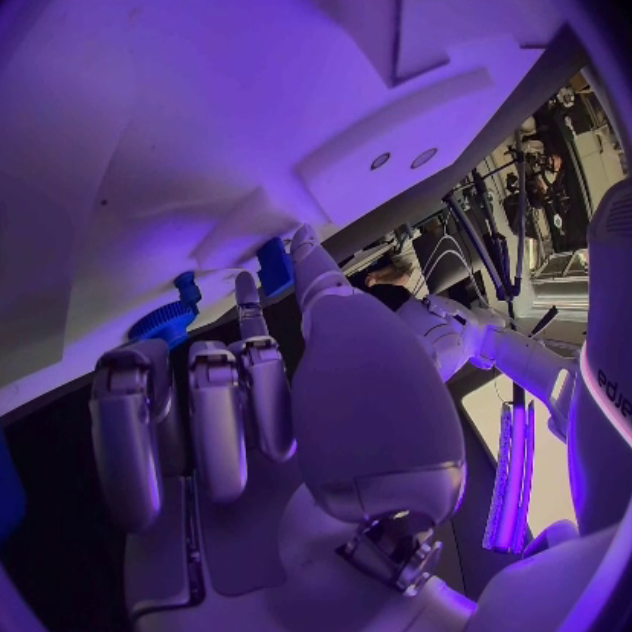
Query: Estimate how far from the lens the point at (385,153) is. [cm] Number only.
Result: 9.4
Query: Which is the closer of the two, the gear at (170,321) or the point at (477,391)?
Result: gear at (170,321)
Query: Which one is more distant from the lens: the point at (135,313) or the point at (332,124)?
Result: point at (135,313)
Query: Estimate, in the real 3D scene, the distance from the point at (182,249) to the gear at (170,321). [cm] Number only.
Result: 6.6
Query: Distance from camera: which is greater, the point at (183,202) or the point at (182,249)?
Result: point at (182,249)
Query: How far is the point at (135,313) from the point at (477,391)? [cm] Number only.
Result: 273.7
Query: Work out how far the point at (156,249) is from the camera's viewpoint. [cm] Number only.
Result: 7.1
